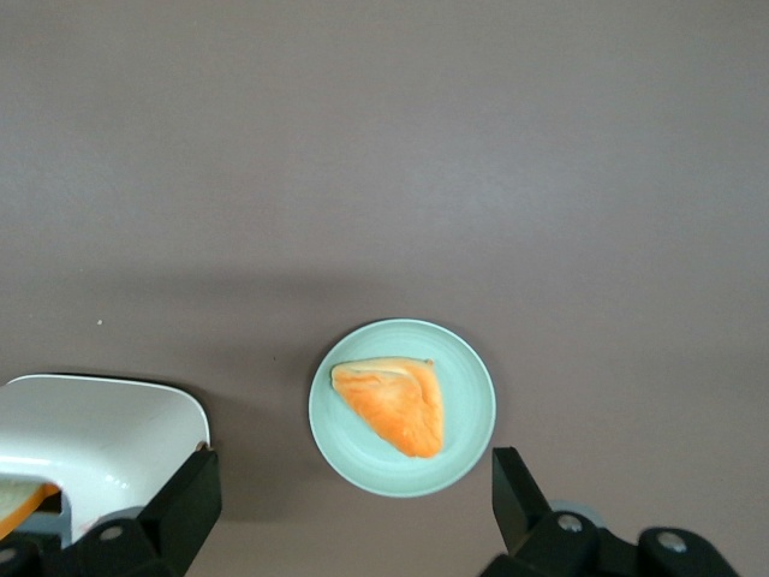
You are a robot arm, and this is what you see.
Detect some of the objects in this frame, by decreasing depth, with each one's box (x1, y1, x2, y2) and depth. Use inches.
1. light green plate: [309, 319, 495, 498], 20.5 in
2. triangular bread pastry: [332, 357, 443, 458], 18.6 in

